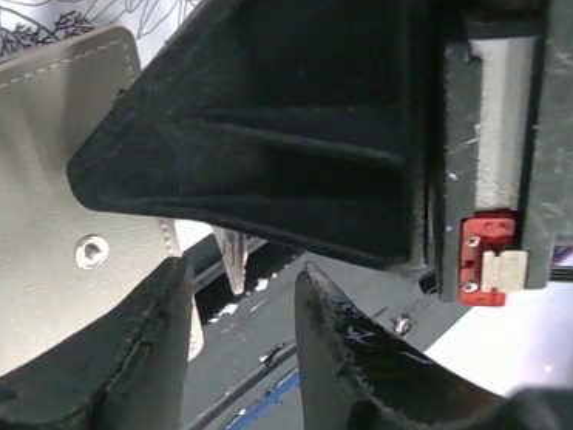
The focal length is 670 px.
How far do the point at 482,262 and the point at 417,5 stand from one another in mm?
42

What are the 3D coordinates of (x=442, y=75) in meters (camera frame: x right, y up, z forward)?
(0.022, 0.020, 0.094)

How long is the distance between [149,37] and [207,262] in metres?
0.082

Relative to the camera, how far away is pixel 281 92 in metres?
0.124

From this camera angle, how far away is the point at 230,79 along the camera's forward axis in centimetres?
12.4

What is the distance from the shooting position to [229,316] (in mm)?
239

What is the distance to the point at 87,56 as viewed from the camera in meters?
0.145

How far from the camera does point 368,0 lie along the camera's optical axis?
110 mm

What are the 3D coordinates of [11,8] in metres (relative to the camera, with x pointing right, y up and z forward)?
(-0.061, 0.046, 0.142)

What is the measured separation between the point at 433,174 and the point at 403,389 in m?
0.045

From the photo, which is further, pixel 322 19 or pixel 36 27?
pixel 36 27

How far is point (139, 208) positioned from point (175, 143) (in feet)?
0.066

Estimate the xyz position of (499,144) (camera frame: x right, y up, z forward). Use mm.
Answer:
(31, 10, 98)

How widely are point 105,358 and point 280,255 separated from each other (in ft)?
0.520

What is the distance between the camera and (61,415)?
2.43 inches

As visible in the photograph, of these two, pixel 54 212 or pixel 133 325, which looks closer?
pixel 133 325

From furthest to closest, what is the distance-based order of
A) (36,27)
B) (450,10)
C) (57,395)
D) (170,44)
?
1. (36,27)
2. (170,44)
3. (450,10)
4. (57,395)

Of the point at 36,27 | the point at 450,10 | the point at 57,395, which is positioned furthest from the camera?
the point at 36,27

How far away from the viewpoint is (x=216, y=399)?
256 millimetres

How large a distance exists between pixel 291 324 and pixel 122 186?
13.5cm

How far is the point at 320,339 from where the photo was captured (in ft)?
0.333

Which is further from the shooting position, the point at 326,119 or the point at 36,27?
the point at 36,27

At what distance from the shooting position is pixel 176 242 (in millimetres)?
190
